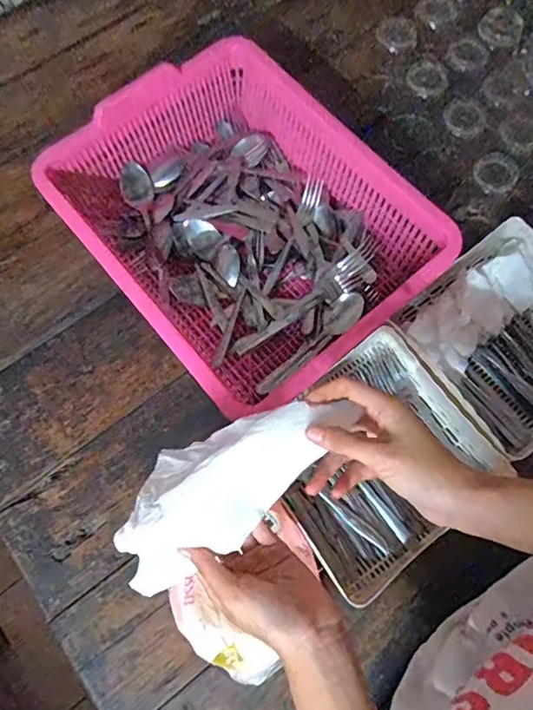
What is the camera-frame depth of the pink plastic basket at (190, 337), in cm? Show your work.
Edge pixels: (133, 80), (359, 343)
True size across the view ≈ 41.2 cm
Apparent size = √((359 − 133)² + (343 − 80)²) = 347 px
Focal length ≈ 520 px
Depth = focal length × true size ÷ apparent size = 520 × 41.2 ÷ 347 = 61.7 cm
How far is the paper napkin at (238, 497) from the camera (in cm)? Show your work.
Edge pixels: (302, 401), (130, 588)
True size across the view ≈ 18.5 cm
Apparent size = √((302 − 130)² + (588 − 401)²) = 254 px
Depth = focal length × true size ÷ apparent size = 520 × 18.5 ÷ 254 = 37.9 cm
